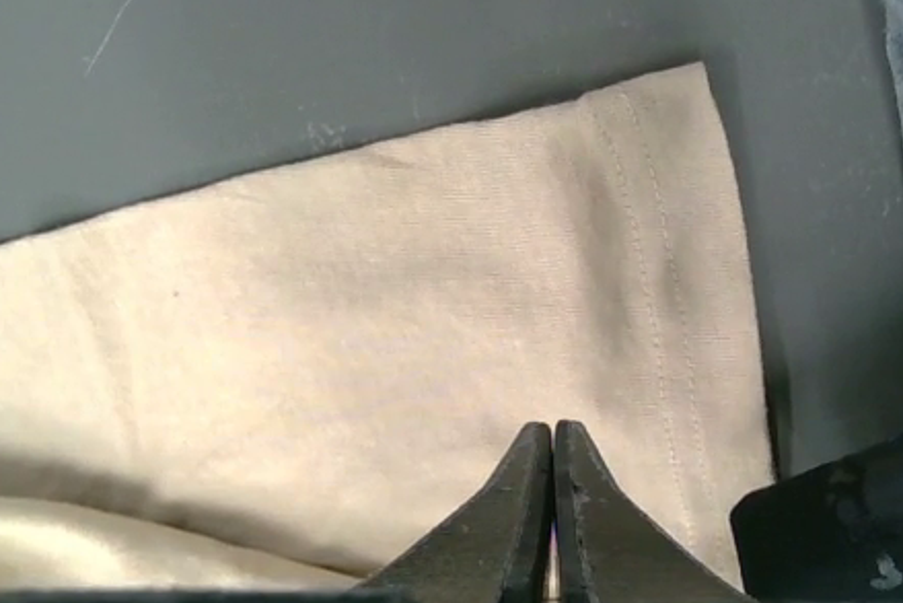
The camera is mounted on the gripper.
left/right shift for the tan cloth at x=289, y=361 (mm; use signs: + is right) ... -68
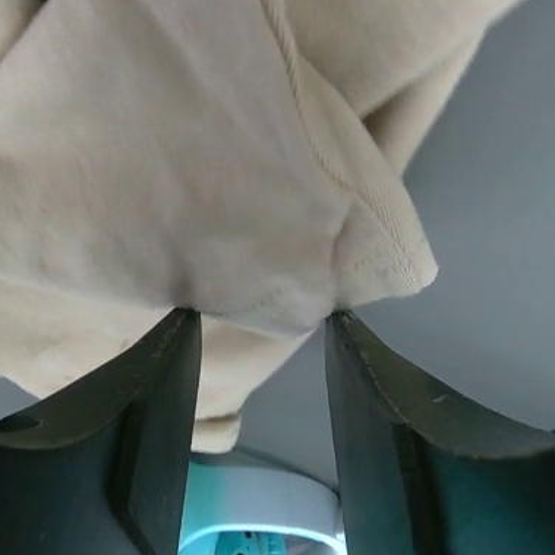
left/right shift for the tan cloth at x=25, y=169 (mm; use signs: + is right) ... -52
